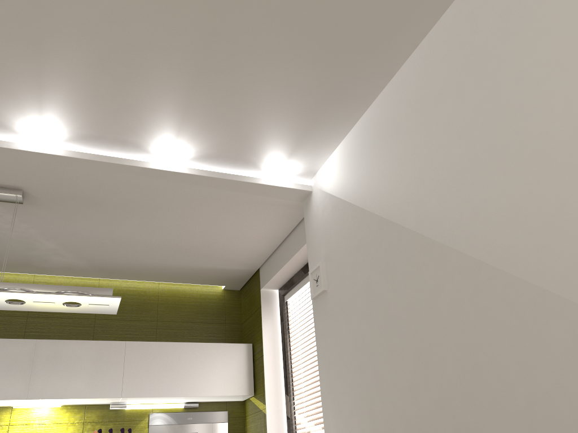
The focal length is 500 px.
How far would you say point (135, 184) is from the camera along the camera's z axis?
120 inches

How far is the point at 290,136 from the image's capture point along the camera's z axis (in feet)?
9.42

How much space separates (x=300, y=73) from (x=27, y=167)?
163 centimetres

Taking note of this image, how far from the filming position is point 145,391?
388cm

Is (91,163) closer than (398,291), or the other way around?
(398,291)

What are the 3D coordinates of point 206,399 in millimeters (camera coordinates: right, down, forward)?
(-691, 1531, 4183)

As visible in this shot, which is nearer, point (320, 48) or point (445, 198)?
point (445, 198)

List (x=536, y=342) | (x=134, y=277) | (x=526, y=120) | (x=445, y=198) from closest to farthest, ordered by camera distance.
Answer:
(x=536, y=342)
(x=526, y=120)
(x=445, y=198)
(x=134, y=277)

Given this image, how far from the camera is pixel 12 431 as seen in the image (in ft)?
12.2

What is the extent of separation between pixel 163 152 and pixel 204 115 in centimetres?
42

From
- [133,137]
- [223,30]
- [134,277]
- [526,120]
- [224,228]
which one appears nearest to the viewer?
[526,120]

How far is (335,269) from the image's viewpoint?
2.85m

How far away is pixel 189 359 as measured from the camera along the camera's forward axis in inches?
162

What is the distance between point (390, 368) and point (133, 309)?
2.89m

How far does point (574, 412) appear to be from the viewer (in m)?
1.40

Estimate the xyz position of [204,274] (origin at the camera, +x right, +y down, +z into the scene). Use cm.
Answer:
(-76, 52, 448)

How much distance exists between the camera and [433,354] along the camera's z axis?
6.49ft

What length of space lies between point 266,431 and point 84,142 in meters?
2.53

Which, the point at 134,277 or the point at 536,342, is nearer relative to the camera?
the point at 536,342

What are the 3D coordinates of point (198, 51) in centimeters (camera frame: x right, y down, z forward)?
(-41, -75, 225)

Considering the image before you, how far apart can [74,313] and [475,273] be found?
11.7 feet

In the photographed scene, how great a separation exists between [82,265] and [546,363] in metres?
3.58

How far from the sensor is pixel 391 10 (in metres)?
2.13
